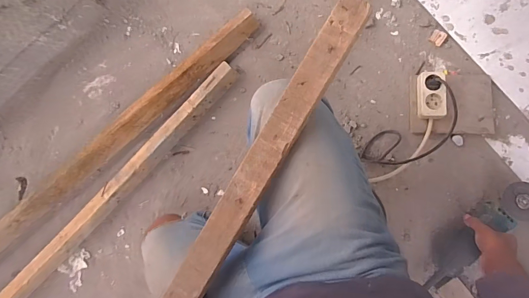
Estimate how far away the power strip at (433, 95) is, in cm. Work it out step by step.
Endpoints: (431, 71), (432, 119)
Real span ≈ 11.0 cm
Apparent span = √((432 − 431)² + (119 − 71)²) = 48 px
Focal length ≈ 330 px
Depth = focal length × real span ÷ apparent span = 330 × 11.0 ÷ 48 = 75.6 cm
